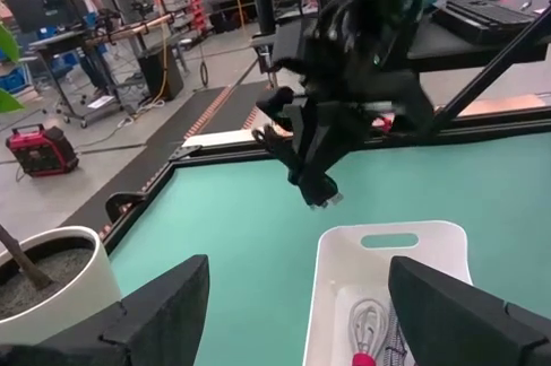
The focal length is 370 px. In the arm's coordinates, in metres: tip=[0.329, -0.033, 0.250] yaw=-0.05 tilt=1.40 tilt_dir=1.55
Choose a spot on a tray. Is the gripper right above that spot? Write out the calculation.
Tray: at (349, 280)
Going straight down, the gripper lands: below the picture
Offset right in the picture ≈ 0.044 m
Offset up in the picture ≈ 0.228 m
Picture right, in the arm's axes = (cos(yaw), sin(yaw)) = (cos(-0.05), sin(-0.05)) = (0.999, -0.050)
Picture up, in the arm's axes = (-sin(yaw), cos(yaw)) = (0.050, 0.999)
Move = offset right × picture right + offset up × picture up = 0.044 × (0.999, -0.050) + 0.228 × (0.050, 0.999) = (0.055, 0.226) m
Target = tip + move = (0.329, -0.033) + (0.055, 0.226) = (0.384, 0.193) m
Distance to move = √(0.055² + 0.226²) = 0.233 m
Lined up (within 0.02 m)? 0.233 ≥ 0.02, so no
